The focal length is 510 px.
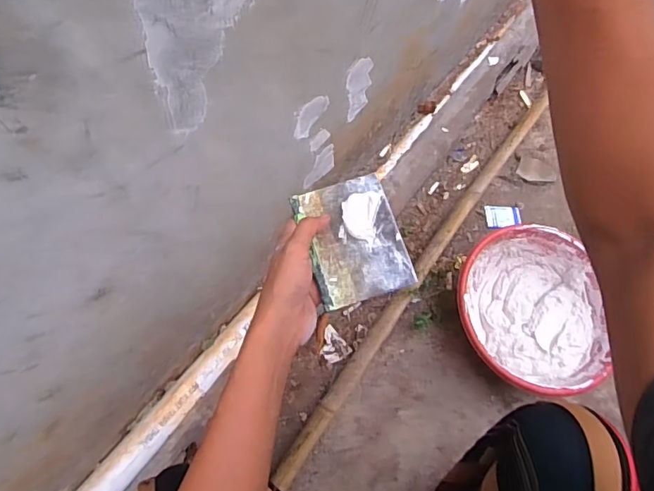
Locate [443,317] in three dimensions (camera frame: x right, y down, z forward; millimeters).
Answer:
(191, 117, 823)

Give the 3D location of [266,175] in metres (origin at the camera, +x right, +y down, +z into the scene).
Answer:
(-0.066, -0.079, 0.569)

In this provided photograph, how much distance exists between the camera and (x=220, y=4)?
35.1 centimetres

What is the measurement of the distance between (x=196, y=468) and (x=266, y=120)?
31.0 cm

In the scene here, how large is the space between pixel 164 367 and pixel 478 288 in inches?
19.64

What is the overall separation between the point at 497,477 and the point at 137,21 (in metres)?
0.467

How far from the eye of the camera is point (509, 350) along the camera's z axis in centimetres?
78.4

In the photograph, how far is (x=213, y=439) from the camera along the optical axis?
1.255 ft

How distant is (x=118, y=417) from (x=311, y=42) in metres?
0.507

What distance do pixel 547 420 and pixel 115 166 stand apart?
41.6 centimetres

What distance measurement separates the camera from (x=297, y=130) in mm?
564

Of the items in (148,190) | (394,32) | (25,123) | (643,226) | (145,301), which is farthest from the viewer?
(394,32)

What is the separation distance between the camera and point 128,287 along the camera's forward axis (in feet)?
1.580

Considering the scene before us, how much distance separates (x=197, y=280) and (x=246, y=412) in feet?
0.817

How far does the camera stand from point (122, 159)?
0.368 metres

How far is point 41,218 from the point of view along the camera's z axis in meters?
0.340

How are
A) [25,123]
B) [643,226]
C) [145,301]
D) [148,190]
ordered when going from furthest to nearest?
[145,301] → [148,190] → [25,123] → [643,226]

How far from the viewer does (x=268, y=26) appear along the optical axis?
405 millimetres

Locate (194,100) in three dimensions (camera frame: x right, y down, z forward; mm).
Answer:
(-101, -110, 390)

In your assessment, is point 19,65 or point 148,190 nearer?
point 19,65

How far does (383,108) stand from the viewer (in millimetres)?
764

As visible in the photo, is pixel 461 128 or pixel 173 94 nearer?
pixel 173 94

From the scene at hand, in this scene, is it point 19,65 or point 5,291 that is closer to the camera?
point 19,65
